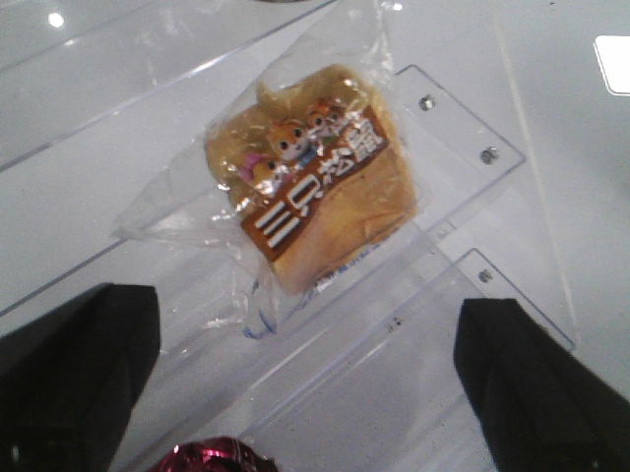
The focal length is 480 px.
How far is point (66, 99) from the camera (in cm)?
40.8
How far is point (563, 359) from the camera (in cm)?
8.6
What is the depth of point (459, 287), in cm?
33.2
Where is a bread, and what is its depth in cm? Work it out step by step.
Location: (309, 164)
Endpoints: (238, 215), (390, 117)
Apparent span = √((390 − 238)² + (215 − 117)²) = 181 px
Actual span ≈ 6.8 cm
Depth = focal length × actual span / apparent span = 480 × 6.8 / 181 = 18.0 cm
